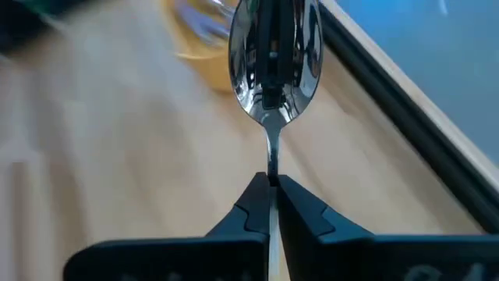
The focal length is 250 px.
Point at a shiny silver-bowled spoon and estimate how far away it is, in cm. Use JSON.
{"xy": [274, 63], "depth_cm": 9.7}
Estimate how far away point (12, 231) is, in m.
0.272
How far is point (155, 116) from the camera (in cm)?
28.8
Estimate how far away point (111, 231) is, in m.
0.250
